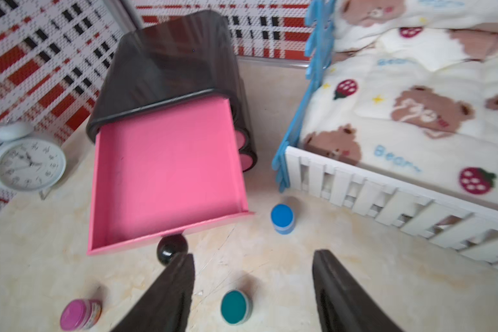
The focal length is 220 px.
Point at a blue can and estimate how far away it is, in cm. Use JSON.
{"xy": [282, 218], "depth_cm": 30.0}
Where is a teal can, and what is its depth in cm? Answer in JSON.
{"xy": [236, 307], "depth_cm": 25.7}
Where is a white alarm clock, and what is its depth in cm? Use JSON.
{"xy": [25, 160], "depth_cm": 41.4}
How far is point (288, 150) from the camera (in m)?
0.280
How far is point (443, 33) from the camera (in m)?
0.304
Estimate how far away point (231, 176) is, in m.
0.258
